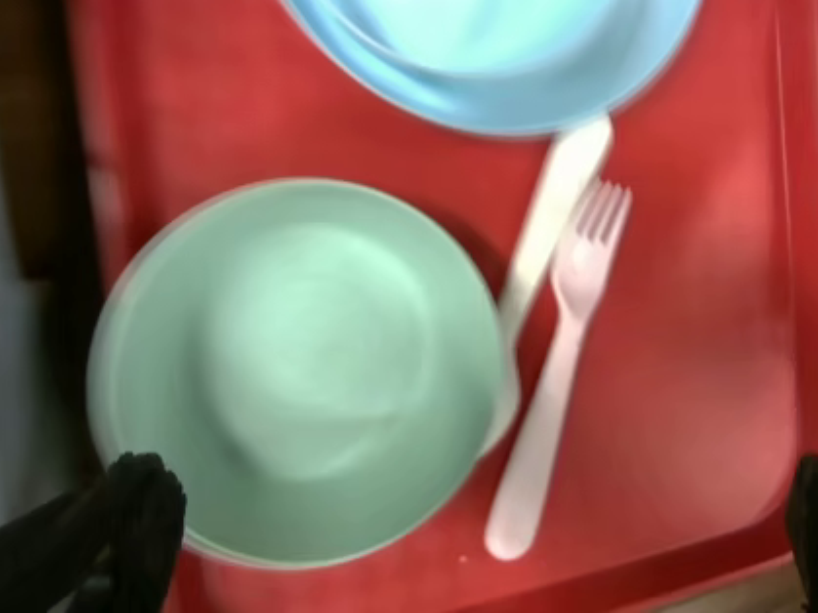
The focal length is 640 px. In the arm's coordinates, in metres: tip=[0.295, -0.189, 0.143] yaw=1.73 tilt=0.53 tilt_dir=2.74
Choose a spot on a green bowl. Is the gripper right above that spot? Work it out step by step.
Green bowl: at (299, 366)
Going straight down, the gripper lands at: (363, 347)
Offset right in the picture: about -0.023 m
Offset up in the picture: about -0.006 m
Picture right, in the arm's axes = (cos(yaw), sin(yaw)) = (cos(1.73), sin(1.73)) = (-0.159, 0.987)
Picture up, in the arm's axes = (-sin(yaw), cos(yaw)) = (-0.987, -0.159)
Move = offset right * picture right + offset up * picture up = -0.023 * (-0.159, 0.987) + (-0.006) * (-0.987, -0.159) = (0.010, -0.022) m
Target = tip + move = (0.295, -0.189) + (0.010, -0.022) = (0.305, -0.211) m
Distance to move = sqrt(0.010^2 + (-0.022)^2) = 0.024 m
Lined up (within 0.02 m)? 0.024 >= 0.02, so no
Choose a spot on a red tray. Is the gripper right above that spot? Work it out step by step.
Red tray: at (225, 108)
Going straight down, the gripper lands at: (363, 347)
Offset right in the picture: about -0.050 m
Offset up in the picture: about 0.087 m
Picture right, in the arm's axes = (cos(yaw), sin(yaw)) = (cos(1.73), sin(1.73)) = (-0.159, 0.987)
Picture up, in the arm's axes = (-sin(yaw), cos(yaw)) = (-0.987, -0.159)
Move = offset right * picture right + offset up * picture up = -0.050 * (-0.159, 0.987) + 0.087 * (-0.987, -0.159) = (-0.078, -0.063) m
Target = tip + move = (0.295, -0.189) + (-0.078, -0.063) = (0.217, -0.252) m
Distance to move = sqrt((-0.078)^2 + (-0.063)^2) = 0.100 m
Lined up (within 0.02 m)? 0.100 >= 0.02, so no
